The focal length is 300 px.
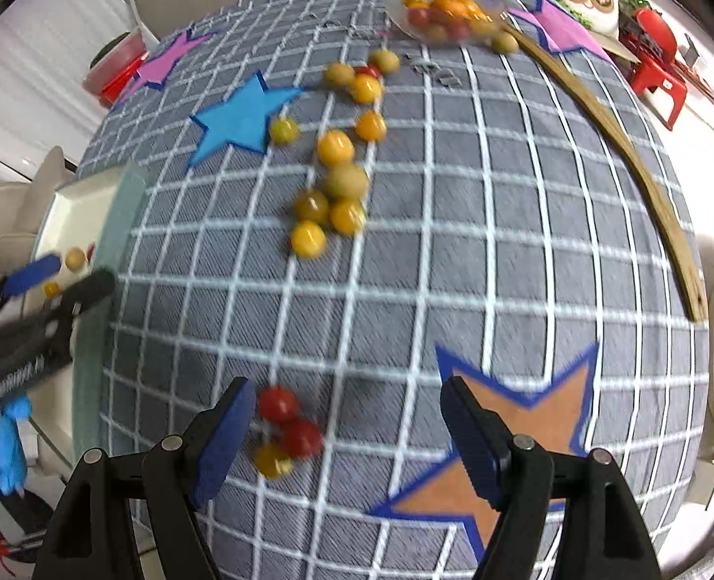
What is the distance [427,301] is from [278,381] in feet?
0.312

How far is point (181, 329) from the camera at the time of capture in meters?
0.183

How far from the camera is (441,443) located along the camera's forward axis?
0.142 meters

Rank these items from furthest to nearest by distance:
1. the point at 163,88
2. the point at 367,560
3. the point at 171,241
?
the point at 163,88
the point at 171,241
the point at 367,560

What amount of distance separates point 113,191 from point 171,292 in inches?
7.01

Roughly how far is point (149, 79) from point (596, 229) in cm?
59.4

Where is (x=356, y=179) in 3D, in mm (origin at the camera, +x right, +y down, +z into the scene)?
(0, -63, 165)

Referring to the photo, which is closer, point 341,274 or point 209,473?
point 209,473

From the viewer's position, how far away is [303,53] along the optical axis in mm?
238

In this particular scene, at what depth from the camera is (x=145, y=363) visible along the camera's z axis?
0.182 metres

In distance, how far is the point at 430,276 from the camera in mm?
165

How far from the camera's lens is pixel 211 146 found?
222 mm

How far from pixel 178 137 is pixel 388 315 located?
0.883ft

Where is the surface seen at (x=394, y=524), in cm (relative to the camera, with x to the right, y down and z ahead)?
(2.2, 13.1, 13.1)

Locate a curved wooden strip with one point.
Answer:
(648, 174)

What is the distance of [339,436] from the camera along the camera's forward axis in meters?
0.151

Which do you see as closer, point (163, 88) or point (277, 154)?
point (277, 154)

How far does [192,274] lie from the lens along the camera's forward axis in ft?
0.627
